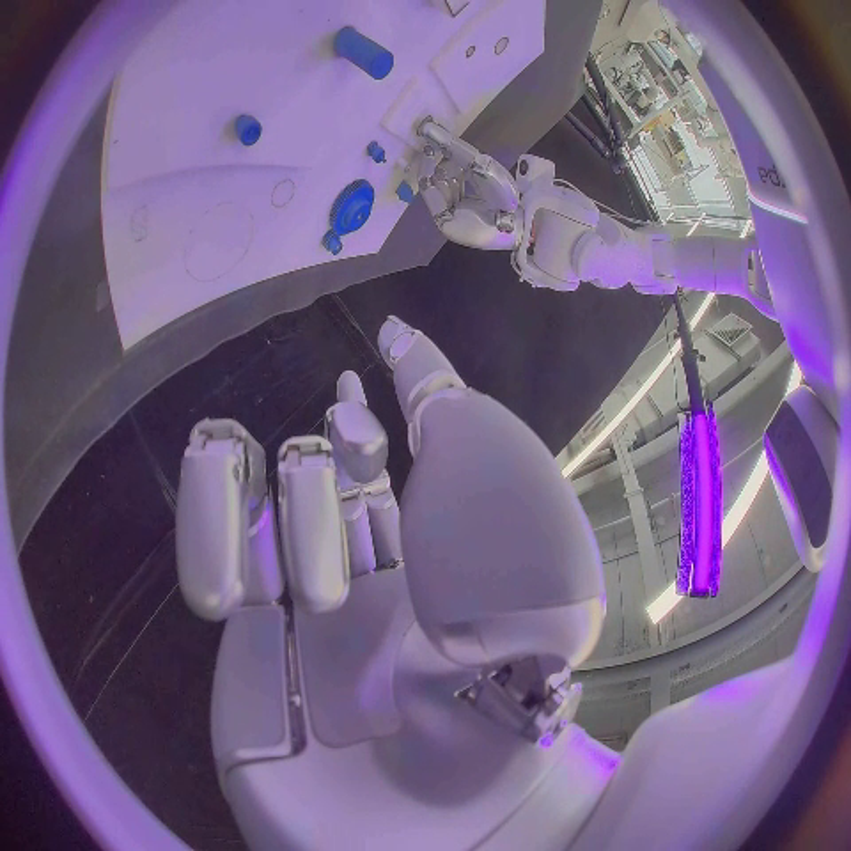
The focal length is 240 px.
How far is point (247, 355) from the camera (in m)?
0.643
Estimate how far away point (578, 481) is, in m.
2.277
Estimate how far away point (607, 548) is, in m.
2.023
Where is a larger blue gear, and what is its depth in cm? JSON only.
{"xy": [353, 204], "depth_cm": 21.7}
